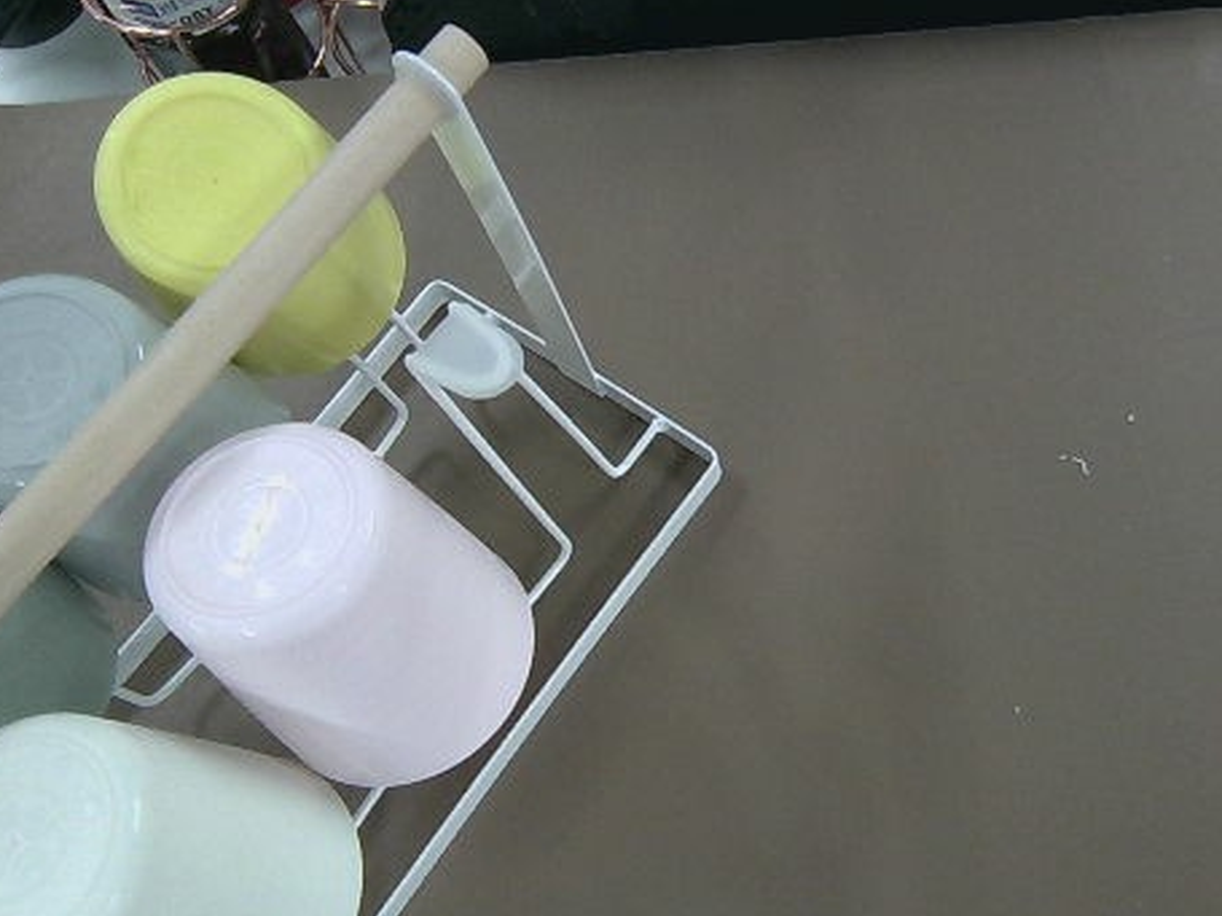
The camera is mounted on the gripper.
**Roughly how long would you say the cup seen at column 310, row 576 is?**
About 10 centimetres.

